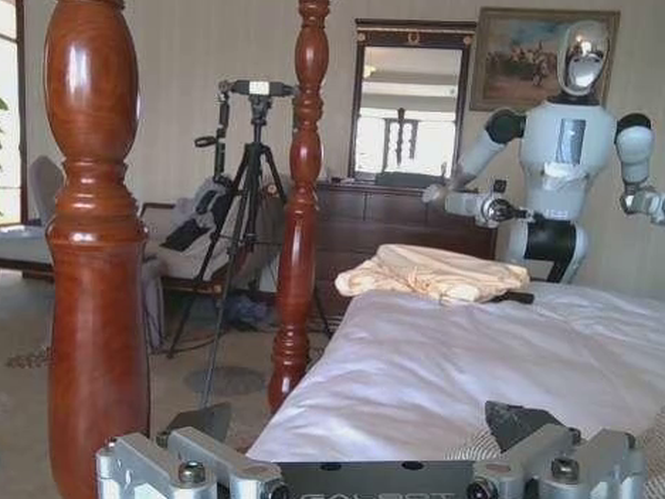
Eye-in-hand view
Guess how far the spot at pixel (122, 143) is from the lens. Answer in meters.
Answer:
0.514 meters
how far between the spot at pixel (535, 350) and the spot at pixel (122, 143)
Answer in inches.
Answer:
29.4 inches
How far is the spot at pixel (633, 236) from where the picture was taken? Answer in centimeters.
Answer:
353.6 centimeters
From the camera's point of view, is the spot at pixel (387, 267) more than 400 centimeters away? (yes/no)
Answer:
no
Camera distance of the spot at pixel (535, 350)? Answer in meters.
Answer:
0.952 meters
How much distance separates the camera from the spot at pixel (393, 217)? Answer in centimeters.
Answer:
330.0 centimeters
